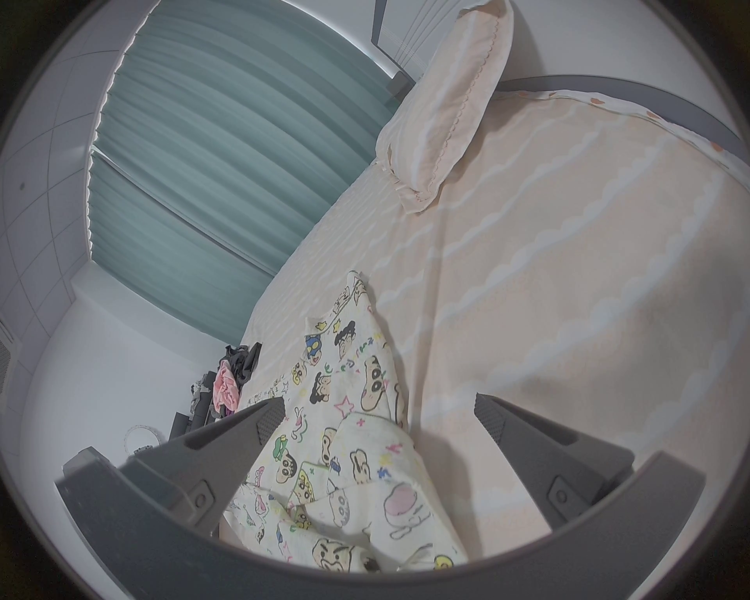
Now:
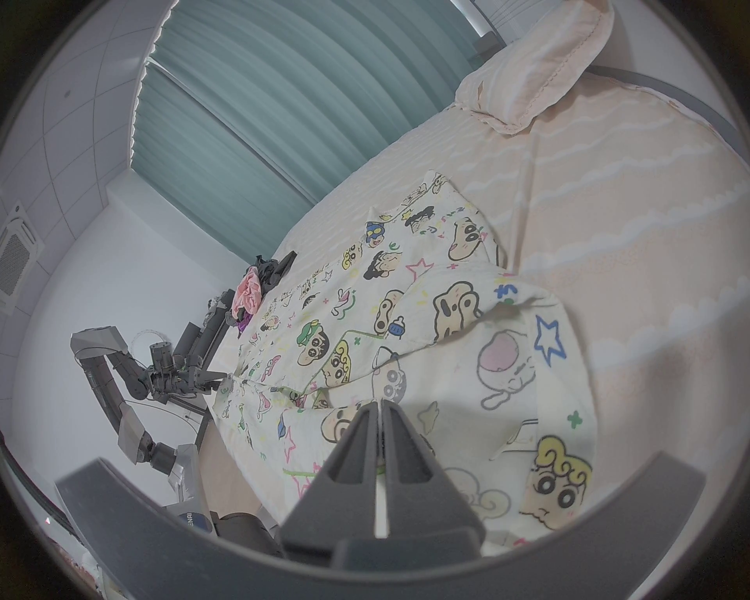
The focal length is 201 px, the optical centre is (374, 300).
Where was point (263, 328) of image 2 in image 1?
hidden
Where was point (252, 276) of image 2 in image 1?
[225, 371]
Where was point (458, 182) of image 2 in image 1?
[375, 287]
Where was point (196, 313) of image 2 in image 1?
[181, 401]
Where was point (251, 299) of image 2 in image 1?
[229, 395]
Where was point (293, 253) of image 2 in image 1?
[258, 344]
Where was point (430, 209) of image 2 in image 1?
[352, 325]
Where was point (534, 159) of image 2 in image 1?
[441, 249]
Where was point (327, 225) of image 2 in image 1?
[282, 313]
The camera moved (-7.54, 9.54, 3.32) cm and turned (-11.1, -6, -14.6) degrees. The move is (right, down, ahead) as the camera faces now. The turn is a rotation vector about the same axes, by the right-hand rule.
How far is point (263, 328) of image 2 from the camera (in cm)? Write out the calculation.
Same point in image 1: hidden, so can't triangulate
Depth by eye ≈ 45.2 cm
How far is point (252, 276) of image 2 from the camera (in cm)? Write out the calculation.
Same point in image 1: (225, 371)
Lens distortion: too large to triangulate
Depth by eye ≈ 77.3 cm
